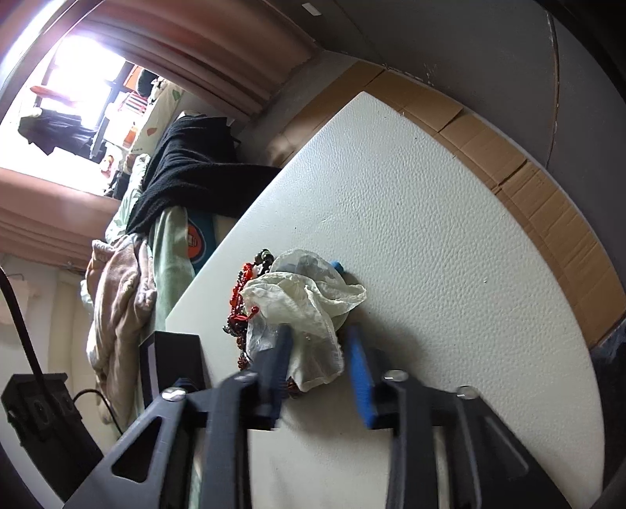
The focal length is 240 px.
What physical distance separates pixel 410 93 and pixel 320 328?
2.916 feet

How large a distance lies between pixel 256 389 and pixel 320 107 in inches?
44.85

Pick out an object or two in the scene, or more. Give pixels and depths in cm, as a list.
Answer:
- bed (164, 251): 48.0 cm

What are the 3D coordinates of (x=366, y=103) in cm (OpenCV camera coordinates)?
(4.1, -13.5, 16.0)

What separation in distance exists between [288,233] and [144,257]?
0.526m

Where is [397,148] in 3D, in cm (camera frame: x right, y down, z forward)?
(5.2, -7.8, 13.7)

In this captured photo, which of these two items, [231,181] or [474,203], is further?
[231,181]

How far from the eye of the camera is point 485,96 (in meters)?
0.370

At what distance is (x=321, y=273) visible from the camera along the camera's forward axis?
0.123 m

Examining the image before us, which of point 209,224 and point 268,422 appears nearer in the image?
point 268,422

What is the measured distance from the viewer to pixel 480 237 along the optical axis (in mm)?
98

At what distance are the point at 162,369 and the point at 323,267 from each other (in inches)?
8.59

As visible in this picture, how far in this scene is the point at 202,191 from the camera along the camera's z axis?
0.620 m

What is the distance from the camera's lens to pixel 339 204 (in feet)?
0.527

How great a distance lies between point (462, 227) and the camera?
105 mm

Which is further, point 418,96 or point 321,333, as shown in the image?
point 418,96

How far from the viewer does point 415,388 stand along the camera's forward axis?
2.69 inches

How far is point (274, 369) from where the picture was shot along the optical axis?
8.6 centimetres
